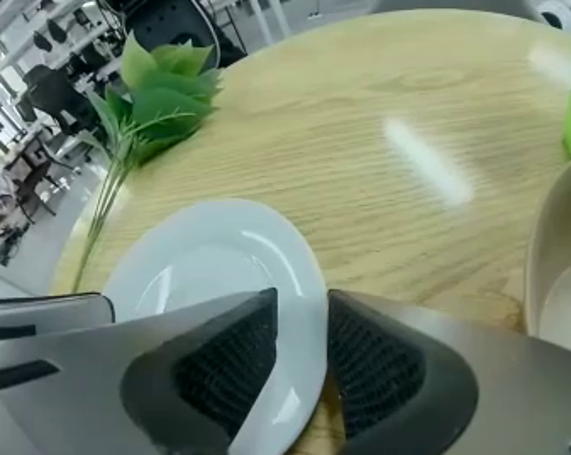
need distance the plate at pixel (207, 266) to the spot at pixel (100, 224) 0.149 metres or so.
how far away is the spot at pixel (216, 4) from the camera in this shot The camera is 1.049 metres from the spot at pixel (216, 4).
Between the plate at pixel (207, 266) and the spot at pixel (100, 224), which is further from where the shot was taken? My answer is the spot at pixel (100, 224).
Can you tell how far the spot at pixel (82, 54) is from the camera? That's 1.866 metres.
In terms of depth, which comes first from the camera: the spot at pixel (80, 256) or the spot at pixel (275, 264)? The closer one is the spot at pixel (275, 264).
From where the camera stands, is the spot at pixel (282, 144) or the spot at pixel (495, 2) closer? Pretty sure it's the spot at pixel (282, 144).
